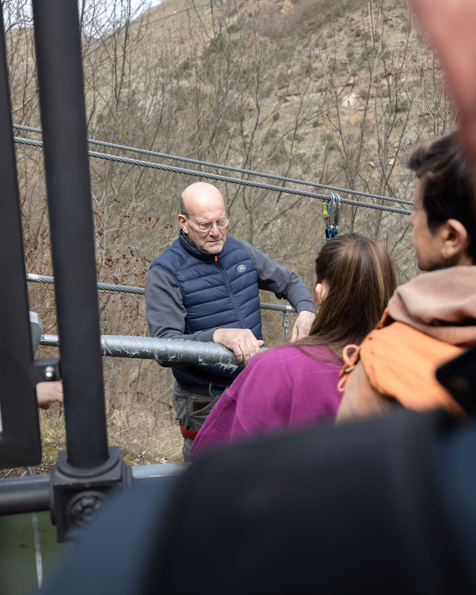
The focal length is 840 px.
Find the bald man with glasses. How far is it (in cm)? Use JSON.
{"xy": [214, 301], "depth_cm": 284.0}
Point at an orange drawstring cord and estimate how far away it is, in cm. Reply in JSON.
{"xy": [347, 366], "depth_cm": 173.7}
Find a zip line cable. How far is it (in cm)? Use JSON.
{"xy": [218, 165], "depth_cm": 324.5}
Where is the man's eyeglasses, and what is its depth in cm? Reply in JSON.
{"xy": [210, 225], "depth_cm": 290.3}
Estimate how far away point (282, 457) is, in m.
1.297
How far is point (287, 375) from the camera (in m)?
2.023
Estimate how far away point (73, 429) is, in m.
1.566
